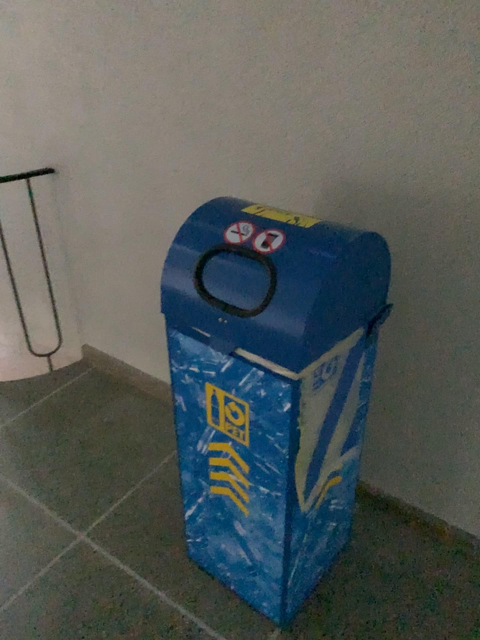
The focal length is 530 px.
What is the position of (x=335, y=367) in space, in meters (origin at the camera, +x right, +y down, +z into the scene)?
(0.21, 0.12, 1.16)

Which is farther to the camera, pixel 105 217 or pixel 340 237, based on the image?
pixel 105 217

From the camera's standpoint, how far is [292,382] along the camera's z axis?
1038mm

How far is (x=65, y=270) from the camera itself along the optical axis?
245 cm

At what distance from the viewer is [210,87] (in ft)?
5.02

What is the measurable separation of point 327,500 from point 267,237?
78 cm

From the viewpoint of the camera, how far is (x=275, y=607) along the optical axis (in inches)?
55.8

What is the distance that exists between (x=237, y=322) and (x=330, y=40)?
74 cm

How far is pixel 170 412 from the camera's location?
2230 millimetres

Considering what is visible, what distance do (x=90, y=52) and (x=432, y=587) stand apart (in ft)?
6.52

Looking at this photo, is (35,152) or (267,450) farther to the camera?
(35,152)

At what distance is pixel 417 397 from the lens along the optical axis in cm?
155

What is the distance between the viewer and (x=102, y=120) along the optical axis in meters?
1.85

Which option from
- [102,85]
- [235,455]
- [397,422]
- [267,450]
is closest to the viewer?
[267,450]

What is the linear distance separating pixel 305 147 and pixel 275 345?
0.66 m

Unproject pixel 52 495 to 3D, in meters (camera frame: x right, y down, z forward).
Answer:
(-0.65, 0.64, 1.86)

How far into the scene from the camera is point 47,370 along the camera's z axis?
2.77m

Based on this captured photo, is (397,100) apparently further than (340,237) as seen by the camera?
Yes

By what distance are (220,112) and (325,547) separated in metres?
1.30

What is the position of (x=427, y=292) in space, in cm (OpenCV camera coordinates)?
(50, -5, 140)

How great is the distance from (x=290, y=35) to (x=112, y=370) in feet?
5.43

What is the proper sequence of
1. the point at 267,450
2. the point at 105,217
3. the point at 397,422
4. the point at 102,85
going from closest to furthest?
the point at 267,450, the point at 397,422, the point at 102,85, the point at 105,217

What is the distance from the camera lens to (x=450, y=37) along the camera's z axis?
3.67 feet
